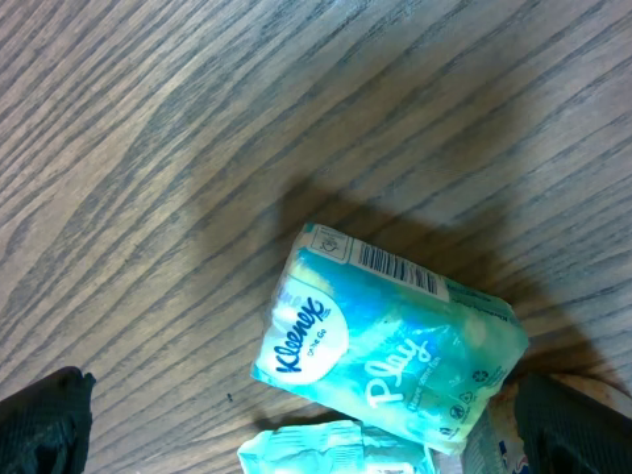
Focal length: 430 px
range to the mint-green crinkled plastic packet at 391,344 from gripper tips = 0.040 m
